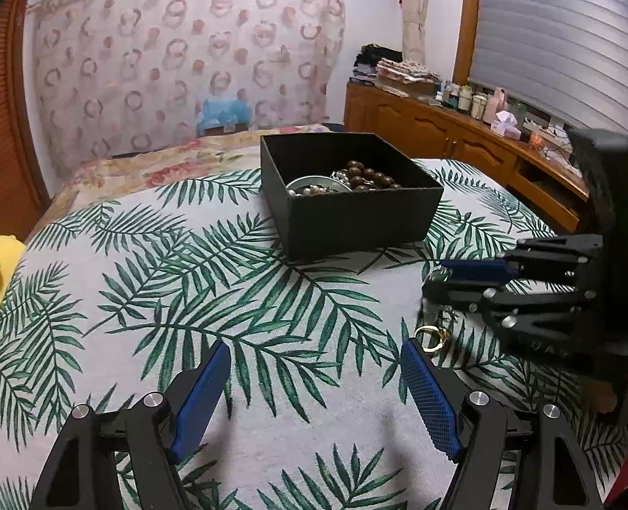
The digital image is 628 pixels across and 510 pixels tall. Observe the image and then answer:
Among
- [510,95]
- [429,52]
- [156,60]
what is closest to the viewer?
[510,95]

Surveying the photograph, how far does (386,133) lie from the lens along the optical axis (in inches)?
67.75

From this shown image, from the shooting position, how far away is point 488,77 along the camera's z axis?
1.266m

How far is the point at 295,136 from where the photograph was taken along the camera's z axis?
10.34 inches

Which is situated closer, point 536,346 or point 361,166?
point 536,346

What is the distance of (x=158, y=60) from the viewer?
1294 mm

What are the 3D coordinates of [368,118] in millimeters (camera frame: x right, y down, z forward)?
(398, -1029, 1865)

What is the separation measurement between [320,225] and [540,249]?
163 millimetres

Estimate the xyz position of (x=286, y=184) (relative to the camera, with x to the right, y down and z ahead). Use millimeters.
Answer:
(-29, -75, 286)

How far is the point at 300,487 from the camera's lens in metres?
0.096

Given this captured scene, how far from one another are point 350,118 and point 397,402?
7.533 ft

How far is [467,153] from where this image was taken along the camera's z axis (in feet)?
3.887

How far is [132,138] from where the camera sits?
1.540 metres

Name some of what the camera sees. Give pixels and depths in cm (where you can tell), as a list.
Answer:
- pendant (441, 275)
- wooden cabinet (452, 136): 124.2 cm
- black box (349, 222): 19.6 cm
- gold ring (430, 339)
- floral cover (158, 167): 102.3 cm

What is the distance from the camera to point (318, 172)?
0.290m

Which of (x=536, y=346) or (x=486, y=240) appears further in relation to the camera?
(x=486, y=240)

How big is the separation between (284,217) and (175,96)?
1960 mm

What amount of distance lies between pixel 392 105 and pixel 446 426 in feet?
6.258
